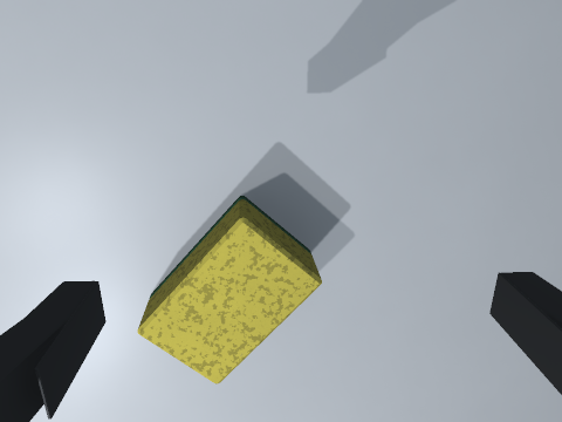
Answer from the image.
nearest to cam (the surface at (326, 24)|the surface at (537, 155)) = surface at (326, 24)
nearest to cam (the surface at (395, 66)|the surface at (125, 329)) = surface at (395, 66)
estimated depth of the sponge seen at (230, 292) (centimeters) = 21.7
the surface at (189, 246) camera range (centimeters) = 24.8
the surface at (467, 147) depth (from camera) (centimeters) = 24.4
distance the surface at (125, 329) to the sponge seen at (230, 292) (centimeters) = 9.2
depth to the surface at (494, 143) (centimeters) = 24.5
